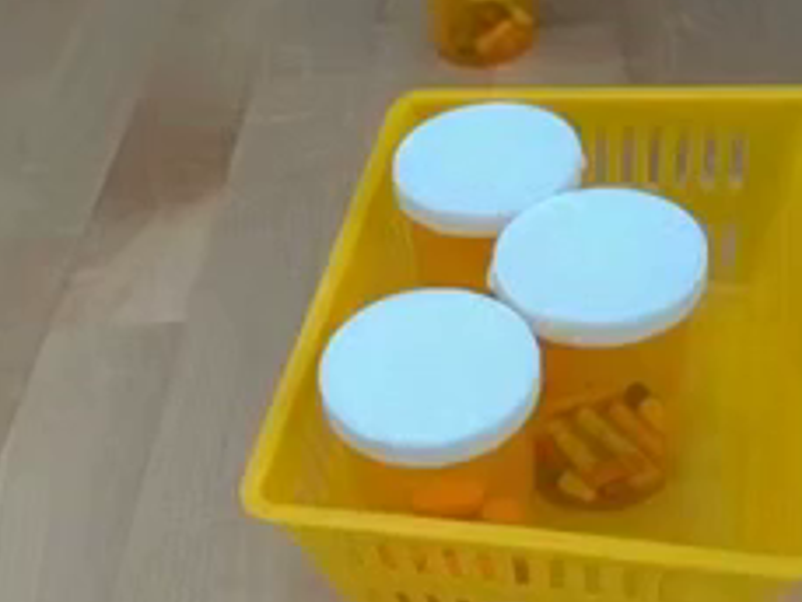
If y increases upward from the bottom of the image, is the y of the pill bottle @ (x=604, y=253) minus the y of the white cap @ (x=432, y=358) negative or positive?
A: negative
B: positive
Answer:
B
Which should a helper touch first if told to work through the objects from left to right in this photo, the pill bottle @ (x=604, y=253) or the white cap @ (x=432, y=358)?
A: the pill bottle
B: the white cap
Answer:
B
Which of the white cap @ (x=432, y=358) or the pill bottle @ (x=604, y=253) could be slid right, as the camera sees it, without getting any closer to the other?
A: the pill bottle
B: the white cap
Answer:
A
